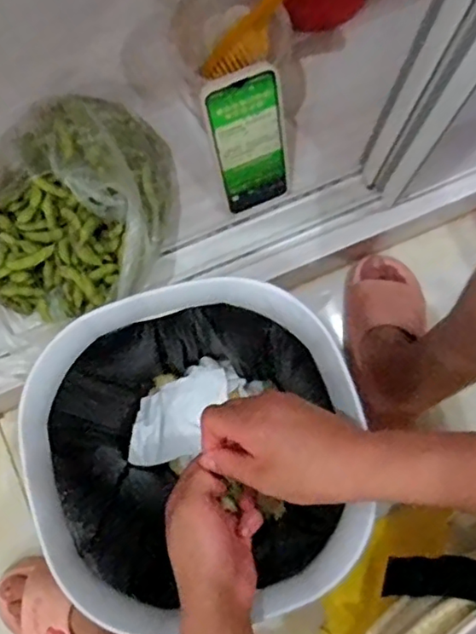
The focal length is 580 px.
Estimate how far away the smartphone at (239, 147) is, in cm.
60.1
